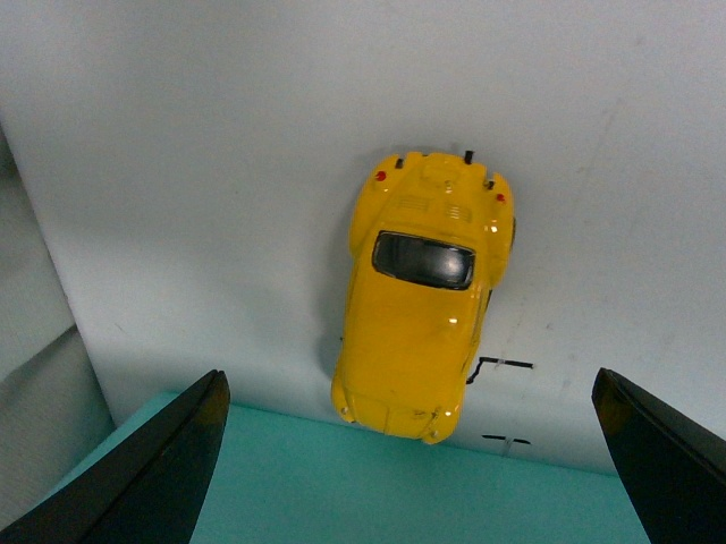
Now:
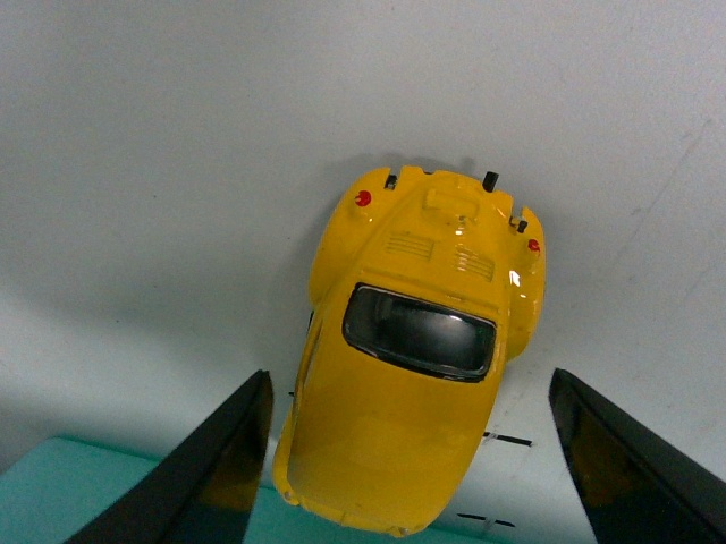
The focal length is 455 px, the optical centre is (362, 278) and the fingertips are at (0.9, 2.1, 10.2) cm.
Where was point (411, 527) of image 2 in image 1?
[434, 415]
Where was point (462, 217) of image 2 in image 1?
[447, 181]
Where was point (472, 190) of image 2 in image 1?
[455, 164]
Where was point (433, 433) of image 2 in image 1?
[437, 327]
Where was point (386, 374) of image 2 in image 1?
[402, 288]
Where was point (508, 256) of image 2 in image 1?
[482, 206]
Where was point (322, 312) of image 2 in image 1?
[358, 257]
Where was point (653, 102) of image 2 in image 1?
[580, 88]
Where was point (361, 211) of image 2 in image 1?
[379, 184]
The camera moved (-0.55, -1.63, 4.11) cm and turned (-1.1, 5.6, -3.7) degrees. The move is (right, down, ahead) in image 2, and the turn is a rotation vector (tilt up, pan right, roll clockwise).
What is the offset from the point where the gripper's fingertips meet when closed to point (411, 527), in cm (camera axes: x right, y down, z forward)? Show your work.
Match in image 1: (434, 415)
Lens distortion: small
Corrected for the turn = (434, 415) rotated by (1.1, -5.6, 3.7) degrees = (380, 407)
Shift in y = 407 − 527 = -120 px
Pixels from centre = 407 − 278 = 129 px
Depth = (focal length × move down − pixels from centre × move ahead) ÷ shift = (455 × (-1.63) − 129 × 4.11) ÷ (-120) = (-741.65 − 530.19) ÷ (-120) = -1271.84 ÷ (-120) = 10.6 cm
Right of the camera = (x − centre x) × depth ÷ focal length = (411 − 362) × 10.6 ÷ 455 = 1.1 cm
Down from the camera = (y − centre y) × depth ÷ focal length = (527 − 278) × 10.6 ÷ 455 = 5.8 cm
Offset = (right, down, depth) − fingertips = (1.1, 5.8, 10.6) − (0.9, 2.1, 10.2) = (0.2, 3.7, 0.4) cm
Is that point where the fingertips would close? no
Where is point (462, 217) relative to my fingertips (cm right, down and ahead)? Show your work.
Match in image 1: (447, 181)
Lens distortion: small
Corrected for the turn = (447, 181) rotated by (1.1, -5.6, 3.7) degrees = (408, 177)
Shift in x = 408 − 462 = -54 px
Pixels from centre = 408 − 362 = 46 px
Depth = (focal length × move right − pixels from centre × move ahead) ÷ shift = (455 × (-0.55) − 46 × 4.11) ÷ (-54) = (-250.25 − 189.06) ÷ (-54) = -439.31 ÷ (-54) = 8.1 cm
Right of the camera = (x − centre x) × depth ÷ focal length = (462 − 362) × 8.1 ÷ 455 = 1.8 cm
Down from the camera = (y − centre y) × depth ÷ focal length = (217 − 278) × 8.1 ÷ 455 = -1.1 cm
Offset = (right, down, depth) − fingertips = (1.8, -1.1, 8.1) − (0.9, 2.1, 10.2) = (0.9, -3.2, -2.1) cm
Is that point where the fingertips would close? no
